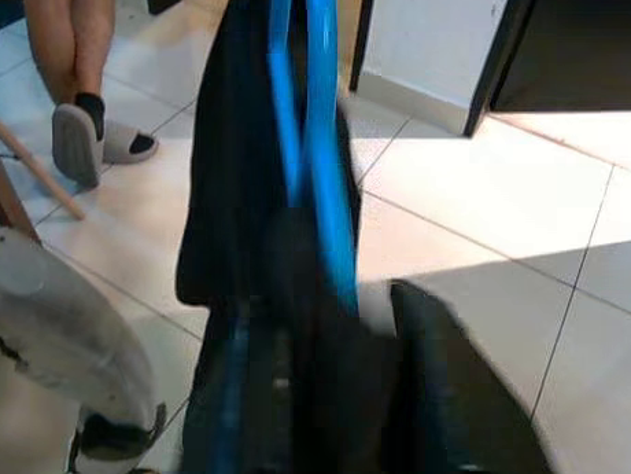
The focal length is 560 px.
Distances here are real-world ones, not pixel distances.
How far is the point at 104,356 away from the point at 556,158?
119.5cm

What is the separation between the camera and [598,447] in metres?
0.925

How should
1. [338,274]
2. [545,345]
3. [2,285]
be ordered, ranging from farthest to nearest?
1. [545,345]
2. [2,285]
3. [338,274]

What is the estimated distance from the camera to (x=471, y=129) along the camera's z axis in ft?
4.491

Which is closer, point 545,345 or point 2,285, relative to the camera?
point 2,285

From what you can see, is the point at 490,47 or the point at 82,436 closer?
the point at 82,436

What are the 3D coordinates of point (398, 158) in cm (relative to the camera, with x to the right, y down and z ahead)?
(19.7, -18.9, 132.7)

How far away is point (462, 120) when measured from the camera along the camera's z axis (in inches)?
53.79

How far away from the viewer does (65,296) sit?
434 mm

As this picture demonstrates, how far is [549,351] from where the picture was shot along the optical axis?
1029 millimetres

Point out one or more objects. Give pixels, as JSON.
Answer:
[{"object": "blue hanger", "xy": [314, 135]}]

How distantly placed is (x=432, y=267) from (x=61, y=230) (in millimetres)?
771

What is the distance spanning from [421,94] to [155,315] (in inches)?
32.98

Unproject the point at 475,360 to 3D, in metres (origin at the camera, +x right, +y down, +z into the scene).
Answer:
(0.022, 0.017, 0.078)

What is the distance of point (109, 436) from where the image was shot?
1.973 ft

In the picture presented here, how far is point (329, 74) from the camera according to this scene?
11.5 cm

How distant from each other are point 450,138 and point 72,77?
2.949 feet

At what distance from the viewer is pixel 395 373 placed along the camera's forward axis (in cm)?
7.8
